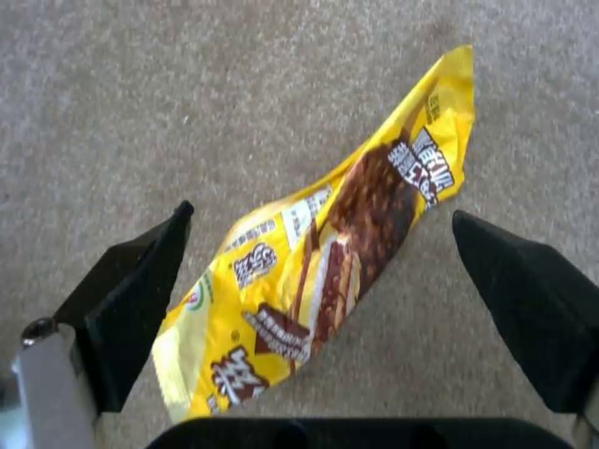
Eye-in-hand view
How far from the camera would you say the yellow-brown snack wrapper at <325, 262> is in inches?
6.6 inches
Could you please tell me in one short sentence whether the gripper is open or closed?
The gripper is open.
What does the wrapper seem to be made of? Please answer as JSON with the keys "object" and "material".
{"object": "wrapper", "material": "thin plastic film"}
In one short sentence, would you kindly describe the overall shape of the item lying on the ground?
It is long and flattish, with a twisted, uneven outline.
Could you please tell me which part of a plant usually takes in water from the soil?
The roots
